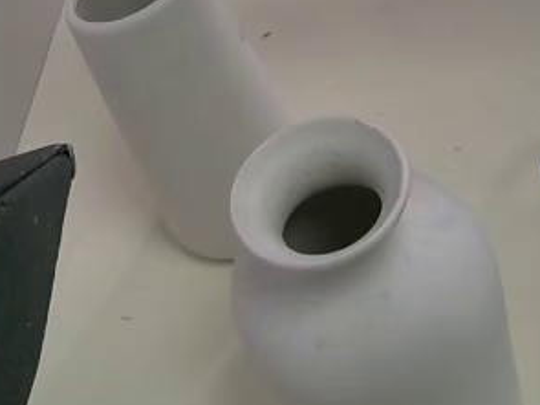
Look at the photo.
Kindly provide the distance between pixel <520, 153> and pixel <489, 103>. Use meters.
0.035 m
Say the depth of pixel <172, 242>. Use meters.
0.366 m
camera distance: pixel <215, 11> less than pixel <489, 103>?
yes
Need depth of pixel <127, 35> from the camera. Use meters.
0.253 m
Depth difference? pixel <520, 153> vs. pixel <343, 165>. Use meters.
0.135 m
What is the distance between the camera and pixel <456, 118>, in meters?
0.355 m
